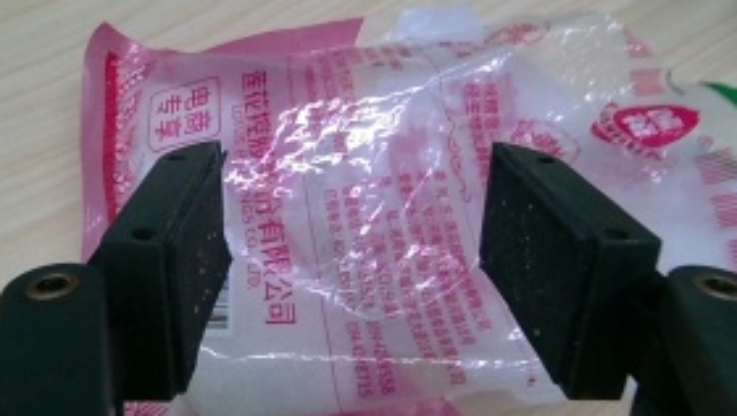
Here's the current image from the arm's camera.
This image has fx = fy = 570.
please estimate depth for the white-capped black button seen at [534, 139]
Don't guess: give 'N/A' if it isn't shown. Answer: N/A
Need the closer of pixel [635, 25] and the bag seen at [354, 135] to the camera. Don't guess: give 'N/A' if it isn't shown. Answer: The bag seen at [354, 135].
